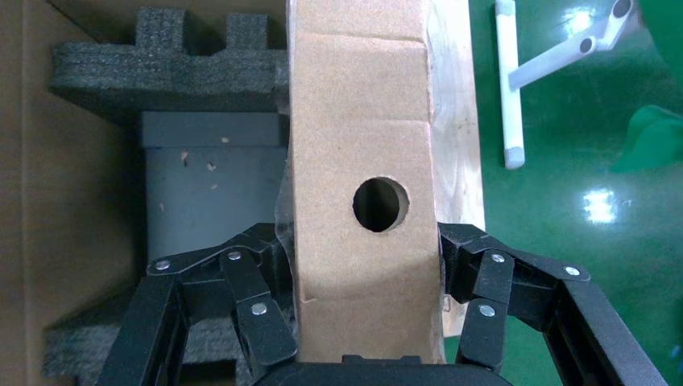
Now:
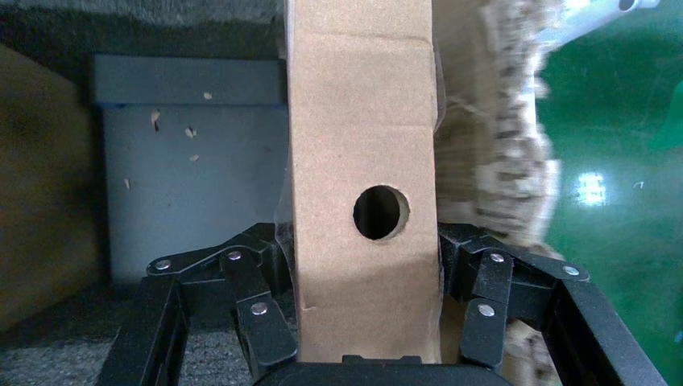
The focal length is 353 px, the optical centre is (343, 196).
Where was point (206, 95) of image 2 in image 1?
[224, 139]
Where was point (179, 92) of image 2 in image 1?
[203, 137]
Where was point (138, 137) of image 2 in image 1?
[171, 170]
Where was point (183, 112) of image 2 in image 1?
[206, 152]
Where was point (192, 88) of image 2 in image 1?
[213, 134]
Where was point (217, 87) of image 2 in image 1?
[232, 133]
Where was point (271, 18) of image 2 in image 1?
[271, 89]
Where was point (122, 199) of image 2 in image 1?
[157, 219]
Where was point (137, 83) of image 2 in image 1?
[172, 131]
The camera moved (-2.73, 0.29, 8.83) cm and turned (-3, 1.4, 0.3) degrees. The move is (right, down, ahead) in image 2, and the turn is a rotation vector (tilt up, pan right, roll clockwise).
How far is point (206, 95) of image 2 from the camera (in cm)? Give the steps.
Same point in image 1: (224, 139)
Lens distortion: small
Corrected for the turn = (224, 139) rotated by (3, -1.4, -0.3) degrees = (213, 120)
Shift in y = 120 − 95 = 25 px
Pixels from centre = 120 − 196 = -76 px
Depth = (focal length × move down − pixels from centre × move ahead) / shift = (353 × 0.29 − (-76) × 8.83) / 25 = (102.37 − (-671.08)) / 25 = 773.45 / 25 = 30.9 cm
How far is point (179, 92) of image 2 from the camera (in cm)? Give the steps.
Same point in image 1: (203, 137)
Lens distortion: small
Corrected for the turn = (203, 137) rotated by (3, -1.4, -0.3) degrees = (191, 118)
Shift in y = 118 − 92 = 26 px
Pixels from centre = 118 − 196 = -78 px
Depth = (focal length × move down − pixels from centre × move ahead) / shift = (353 × 0.29 − (-78) × 8.83) / 26 = (102.37 − (-688.74)) / 26 = 791.11 / 26 = 30.4 cm
